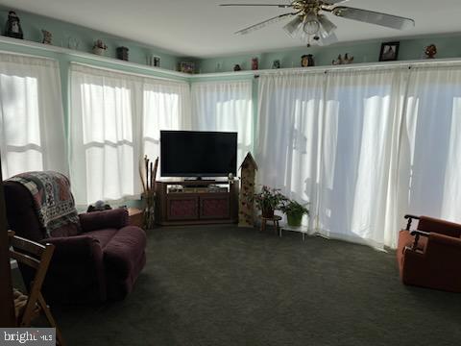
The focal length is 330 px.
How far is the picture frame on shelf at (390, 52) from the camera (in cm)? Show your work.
Opposite edges: (380, 51), (398, 51)
Physical size ≈ 22.7 cm
Size in the image = 398 - 380 = 18 px
Depth = focal length * physical size / size in the image = 330 * 22.7 / 18 = 416.2 cm
